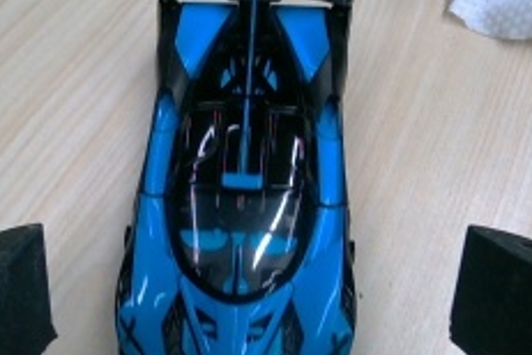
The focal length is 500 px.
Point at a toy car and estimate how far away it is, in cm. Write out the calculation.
Position in the image: (236, 303)
Opposite edges: (137, 201), (346, 201)
Apparent size = 346 - 137 = 209 px
Actual size ≈ 6.3 cm
Depth = focal length · actual size / apparent size = 500 · 6.3 / 209 = 15.1 cm
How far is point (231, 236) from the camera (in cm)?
14.5
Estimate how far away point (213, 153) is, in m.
0.154
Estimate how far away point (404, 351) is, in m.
0.153
